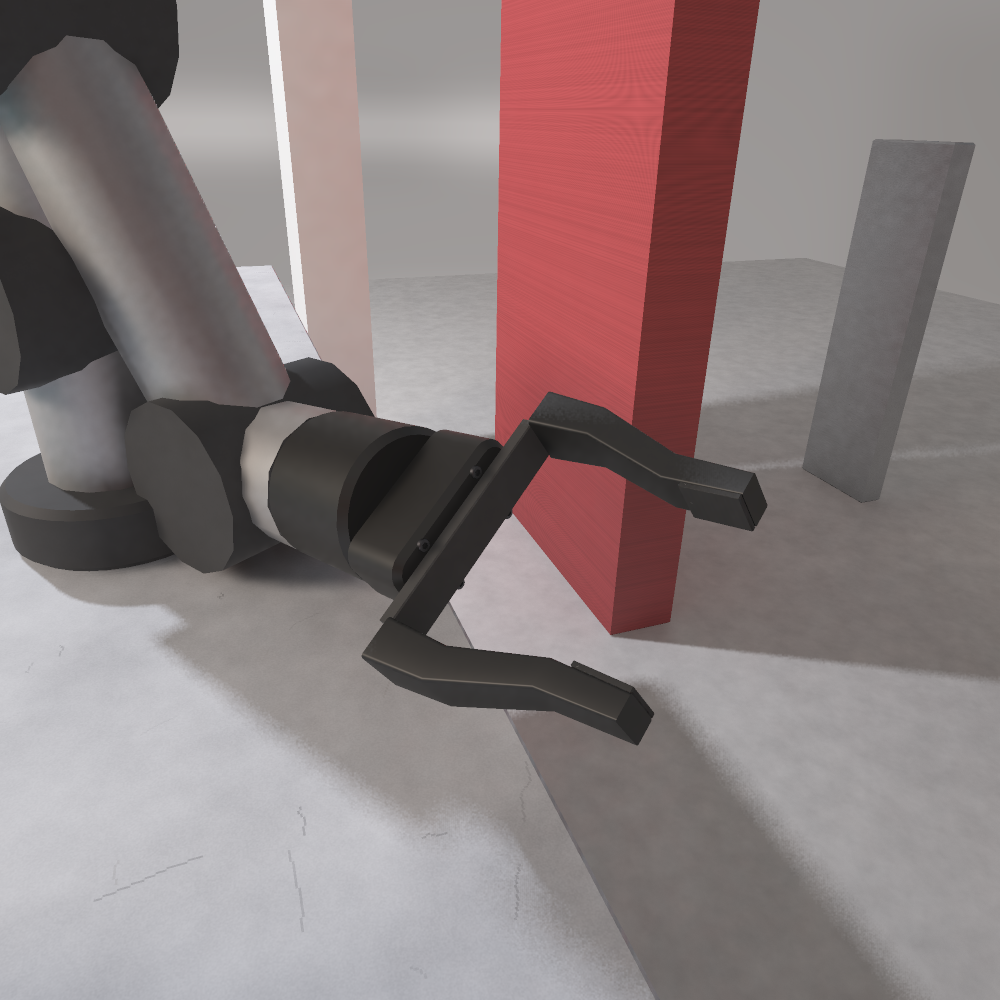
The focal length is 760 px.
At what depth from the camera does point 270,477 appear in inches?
12.62

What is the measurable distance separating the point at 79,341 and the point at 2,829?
8.10 inches

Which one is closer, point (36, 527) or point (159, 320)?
point (159, 320)

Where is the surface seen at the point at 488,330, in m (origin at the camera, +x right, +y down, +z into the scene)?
(-0.054, -0.792, 3.539)

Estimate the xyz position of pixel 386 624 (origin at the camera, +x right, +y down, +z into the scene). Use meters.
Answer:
(-0.038, 0.042, 0.255)

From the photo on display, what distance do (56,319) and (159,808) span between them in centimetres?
21.3

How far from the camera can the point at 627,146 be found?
115.7cm

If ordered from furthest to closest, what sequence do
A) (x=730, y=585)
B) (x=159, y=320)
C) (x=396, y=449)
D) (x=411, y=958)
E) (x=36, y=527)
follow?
(x=730, y=585)
(x=36, y=527)
(x=159, y=320)
(x=396, y=449)
(x=411, y=958)

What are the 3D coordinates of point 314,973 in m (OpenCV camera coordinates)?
(-0.051, 0.129, 0.207)

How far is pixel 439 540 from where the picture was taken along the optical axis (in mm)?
272

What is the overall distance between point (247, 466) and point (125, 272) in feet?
0.32

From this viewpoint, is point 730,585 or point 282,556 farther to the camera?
point 730,585

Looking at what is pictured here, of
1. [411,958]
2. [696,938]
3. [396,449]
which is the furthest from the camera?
[696,938]

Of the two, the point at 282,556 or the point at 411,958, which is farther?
the point at 282,556

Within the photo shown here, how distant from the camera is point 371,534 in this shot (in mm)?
280

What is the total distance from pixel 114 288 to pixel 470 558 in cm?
19.9

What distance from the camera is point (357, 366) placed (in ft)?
6.06

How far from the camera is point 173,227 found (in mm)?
329

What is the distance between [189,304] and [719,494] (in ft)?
0.81

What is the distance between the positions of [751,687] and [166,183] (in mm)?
1262

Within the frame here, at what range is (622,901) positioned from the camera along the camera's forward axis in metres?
0.97

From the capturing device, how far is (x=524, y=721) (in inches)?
49.40

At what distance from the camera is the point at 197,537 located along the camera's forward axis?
362 millimetres
